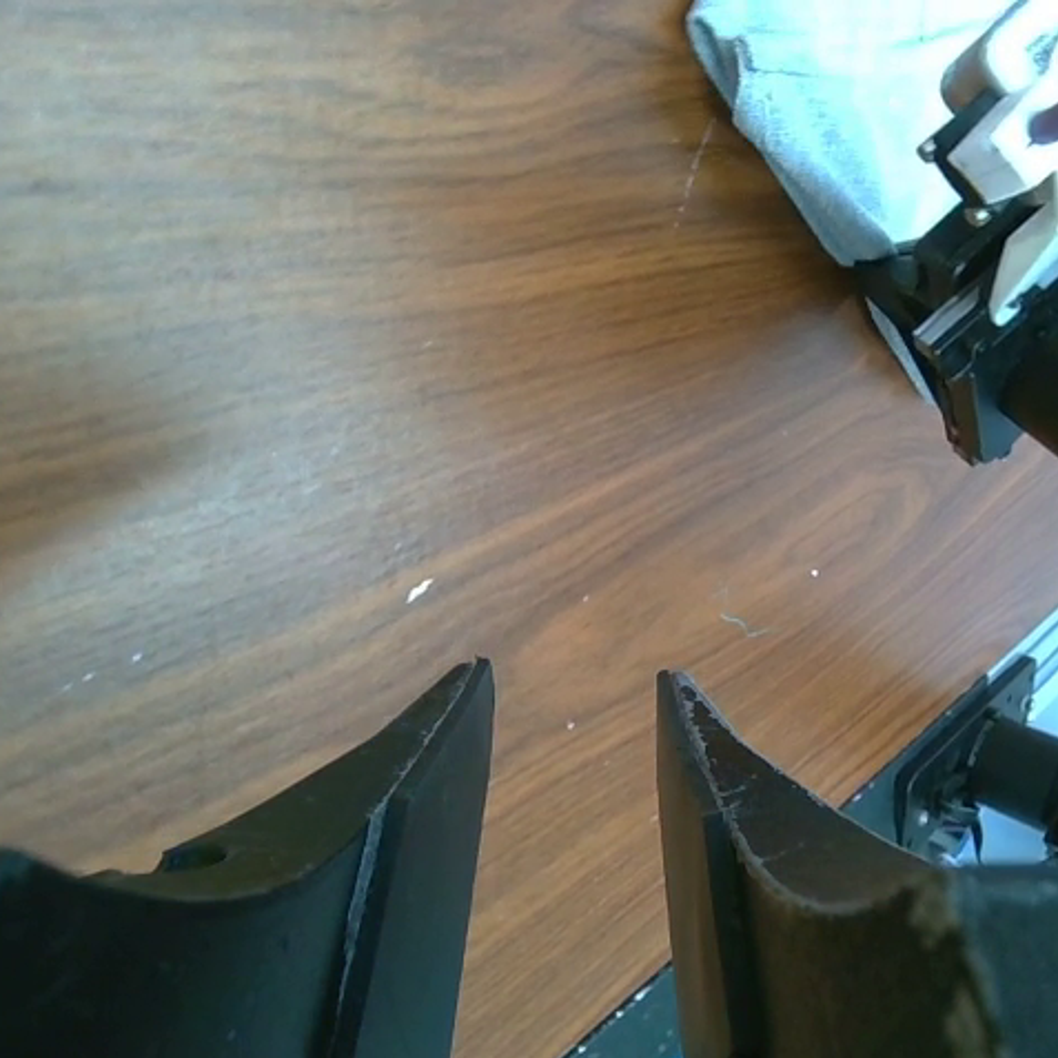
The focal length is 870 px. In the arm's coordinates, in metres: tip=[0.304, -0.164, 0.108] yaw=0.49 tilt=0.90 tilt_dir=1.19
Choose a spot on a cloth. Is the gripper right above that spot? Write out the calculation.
Cloth: at (830, 83)
Where the gripper would land: (311, 549)
Gap right in the picture ≈ 0.203 m
Gap up in the picture ≈ 0.131 m
Picture right, in the arm's axes = (cos(yaw), sin(yaw)) = (cos(0.49), sin(0.49)) = (0.882, 0.471)
Picture up, in the arm's axes = (-sin(yaw), cos(yaw)) = (-0.471, 0.882)
Move = gap right × picture right + gap up × picture up = 0.203 × (0.882, 0.471) + 0.131 × (-0.471, 0.882) = (0.117, 0.211) m
New position = tip + move = (0.304, -0.164) + (0.117, 0.211) = (0.421, 0.047) m
Distance to move = √(0.117² + 0.211²) = 0.241 m
Lined up (within 0.02 m)? 0.241 ≥ 0.02, so no
